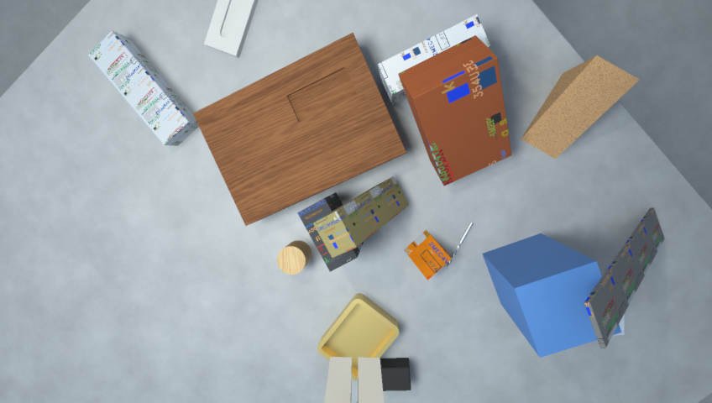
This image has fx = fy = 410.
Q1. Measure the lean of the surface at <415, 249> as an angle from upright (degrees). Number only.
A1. 49

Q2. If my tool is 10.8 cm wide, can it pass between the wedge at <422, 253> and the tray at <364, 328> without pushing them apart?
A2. No

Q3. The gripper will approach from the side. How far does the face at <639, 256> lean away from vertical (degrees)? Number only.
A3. 41

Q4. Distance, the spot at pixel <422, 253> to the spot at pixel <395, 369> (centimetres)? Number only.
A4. 15.6

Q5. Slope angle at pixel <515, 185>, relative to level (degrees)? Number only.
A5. 0

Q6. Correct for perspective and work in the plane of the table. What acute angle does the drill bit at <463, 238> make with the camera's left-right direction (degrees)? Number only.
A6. 63

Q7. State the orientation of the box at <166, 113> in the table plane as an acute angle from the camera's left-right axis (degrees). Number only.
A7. 50

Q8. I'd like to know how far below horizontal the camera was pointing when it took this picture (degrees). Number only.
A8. 82

